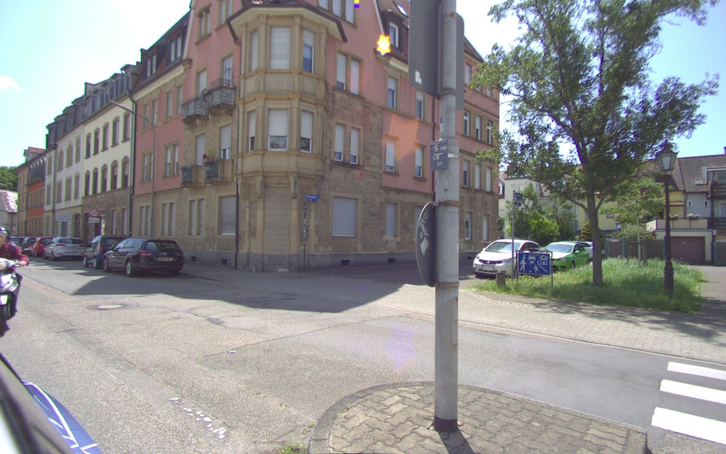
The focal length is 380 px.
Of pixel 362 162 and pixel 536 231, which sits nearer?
pixel 362 162

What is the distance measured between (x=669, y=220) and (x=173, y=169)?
22825 millimetres

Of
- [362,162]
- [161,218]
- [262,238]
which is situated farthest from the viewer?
[161,218]

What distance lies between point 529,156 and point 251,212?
11.2 meters

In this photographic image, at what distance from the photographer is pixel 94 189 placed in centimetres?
3173

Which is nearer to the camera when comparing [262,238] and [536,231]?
[262,238]

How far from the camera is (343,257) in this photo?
17607 millimetres

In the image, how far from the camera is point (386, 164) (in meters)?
20.0

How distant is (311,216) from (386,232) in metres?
4.99

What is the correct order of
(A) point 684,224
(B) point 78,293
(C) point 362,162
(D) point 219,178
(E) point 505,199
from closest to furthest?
(B) point 78,293
(D) point 219,178
(C) point 362,162
(A) point 684,224
(E) point 505,199

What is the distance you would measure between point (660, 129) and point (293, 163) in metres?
12.1

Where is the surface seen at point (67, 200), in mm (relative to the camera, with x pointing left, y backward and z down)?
(28534, -37195, -2388)

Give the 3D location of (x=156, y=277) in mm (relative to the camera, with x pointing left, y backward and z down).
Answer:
(7503, -14073, 1885)

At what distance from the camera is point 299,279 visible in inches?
542

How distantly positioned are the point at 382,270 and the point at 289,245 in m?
4.25

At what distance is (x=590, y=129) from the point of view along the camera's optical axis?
12.3 metres

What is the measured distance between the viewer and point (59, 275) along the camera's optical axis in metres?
13.9

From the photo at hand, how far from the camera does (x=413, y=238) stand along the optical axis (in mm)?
21126

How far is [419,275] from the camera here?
1518cm

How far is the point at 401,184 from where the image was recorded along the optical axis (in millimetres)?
20670

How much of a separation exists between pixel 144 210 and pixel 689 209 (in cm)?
4499

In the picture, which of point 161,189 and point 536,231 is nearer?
point 161,189

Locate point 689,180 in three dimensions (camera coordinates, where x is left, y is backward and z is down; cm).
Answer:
(-3060, -3478, -406)
